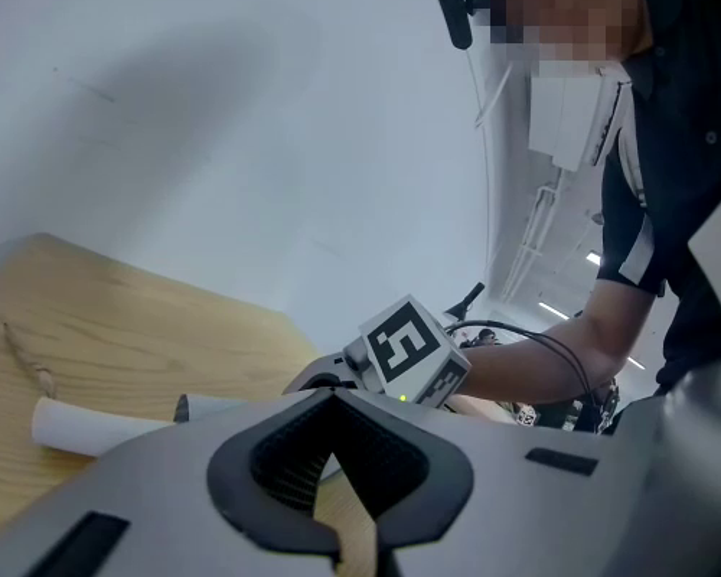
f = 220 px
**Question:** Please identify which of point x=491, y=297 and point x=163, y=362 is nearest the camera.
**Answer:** point x=163, y=362

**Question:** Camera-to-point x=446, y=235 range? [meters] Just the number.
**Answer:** 1.28

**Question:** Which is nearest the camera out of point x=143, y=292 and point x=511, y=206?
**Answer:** point x=143, y=292

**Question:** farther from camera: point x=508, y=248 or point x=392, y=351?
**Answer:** point x=508, y=248

